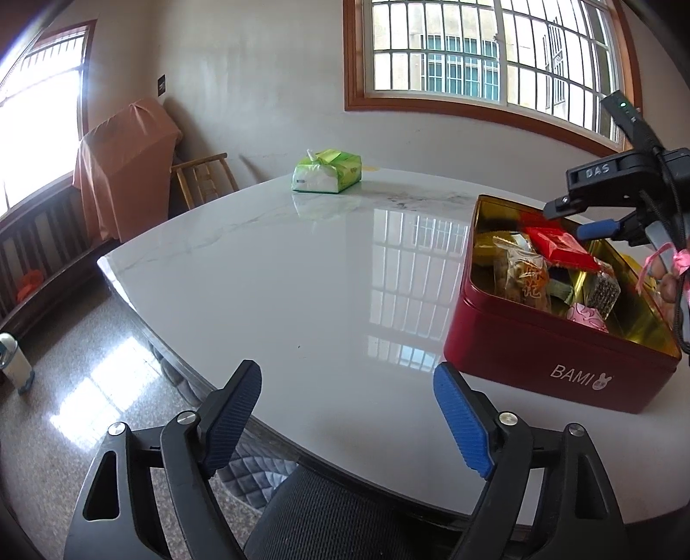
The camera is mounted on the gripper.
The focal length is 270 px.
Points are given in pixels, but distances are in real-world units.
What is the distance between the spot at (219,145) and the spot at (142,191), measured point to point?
659 millimeters
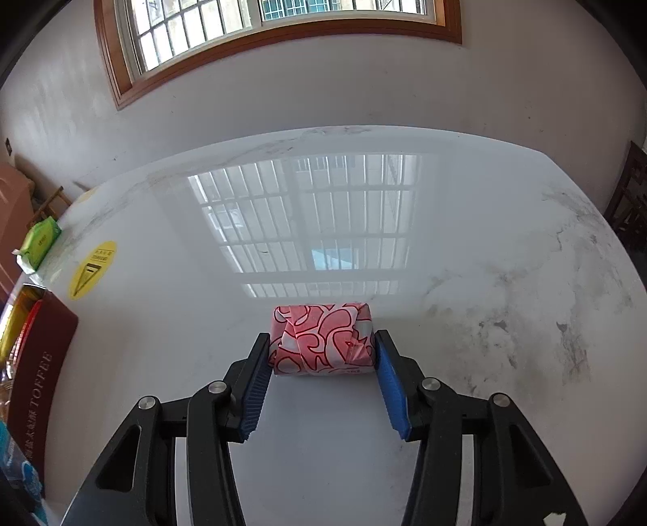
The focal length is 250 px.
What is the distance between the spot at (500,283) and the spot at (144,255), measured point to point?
317 millimeters
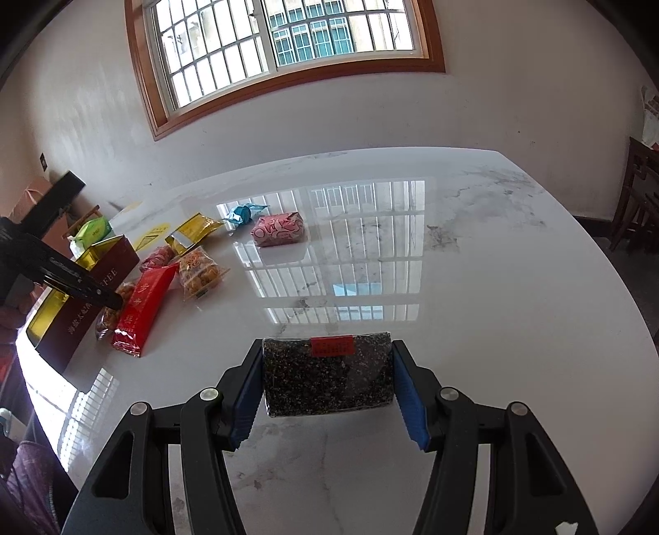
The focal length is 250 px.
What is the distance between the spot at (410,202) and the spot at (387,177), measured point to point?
99 millimeters
